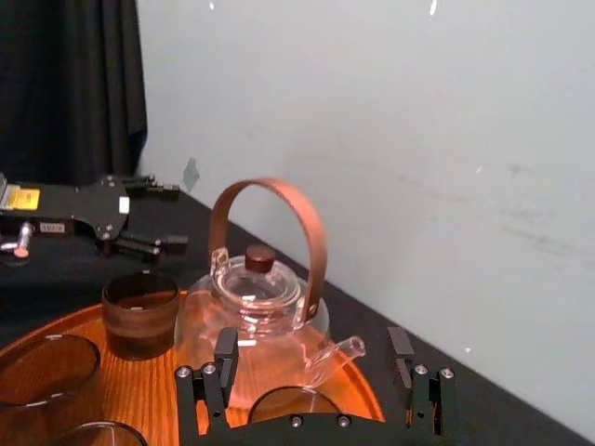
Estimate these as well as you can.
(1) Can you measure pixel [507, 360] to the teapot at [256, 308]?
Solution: ~28.4 cm
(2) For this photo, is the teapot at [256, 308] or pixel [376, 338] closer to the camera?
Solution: The teapot at [256, 308]
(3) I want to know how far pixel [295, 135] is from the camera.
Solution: ~56.3 cm
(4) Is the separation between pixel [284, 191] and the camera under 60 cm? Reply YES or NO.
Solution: YES
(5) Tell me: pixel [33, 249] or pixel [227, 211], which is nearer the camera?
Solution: Pixel [227, 211]
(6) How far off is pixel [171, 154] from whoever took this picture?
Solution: ~85.9 cm
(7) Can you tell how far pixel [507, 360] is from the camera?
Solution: ~38.9 cm
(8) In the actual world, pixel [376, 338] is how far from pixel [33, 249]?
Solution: ~48.0 cm
